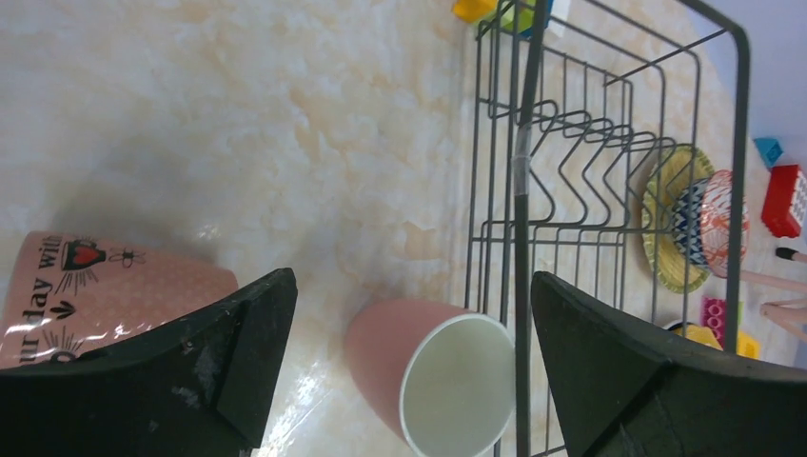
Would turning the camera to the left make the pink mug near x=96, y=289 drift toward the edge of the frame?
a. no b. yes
a
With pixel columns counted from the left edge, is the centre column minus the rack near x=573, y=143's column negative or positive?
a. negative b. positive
a
